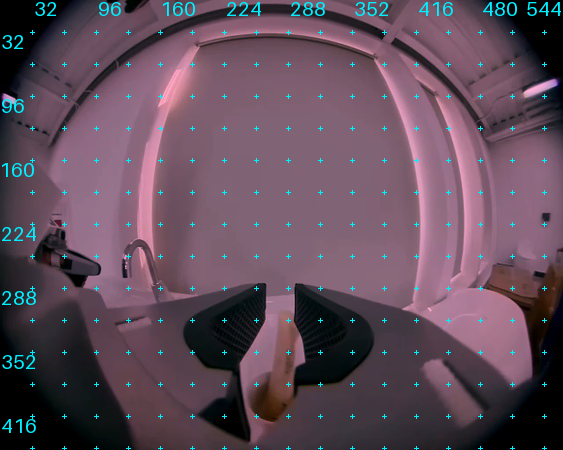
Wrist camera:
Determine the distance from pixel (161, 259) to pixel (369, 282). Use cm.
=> 103.4 cm
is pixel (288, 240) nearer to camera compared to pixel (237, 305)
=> Nope
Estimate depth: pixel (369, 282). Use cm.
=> 57.5 cm
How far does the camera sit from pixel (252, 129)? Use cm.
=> 51.5 cm
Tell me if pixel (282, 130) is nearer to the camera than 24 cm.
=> Nope
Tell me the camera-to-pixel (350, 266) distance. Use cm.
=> 56.3 cm
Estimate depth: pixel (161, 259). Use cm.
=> 49.3 cm
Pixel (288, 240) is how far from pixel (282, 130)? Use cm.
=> 48.6 cm
